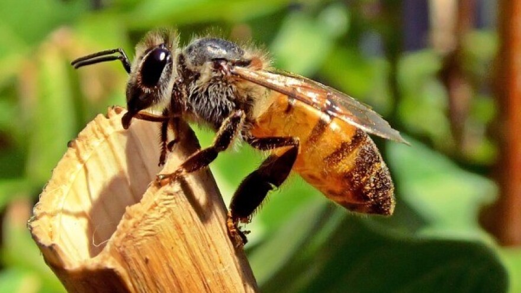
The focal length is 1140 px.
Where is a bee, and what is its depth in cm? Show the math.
Position in the image: (256, 122)
Opposite edges: (79, 58), (394, 188)
Span in the image = sqrt((394 - 79)**2 + (188 - 58)**2) = 341 px
Actual span ~ 1.4 cm
Depth = focal length * actual span / span in the image = 1140 * 1.4 / 341 = 4.7 cm
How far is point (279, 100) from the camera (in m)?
0.05
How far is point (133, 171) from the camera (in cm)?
4.0
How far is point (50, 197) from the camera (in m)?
0.04
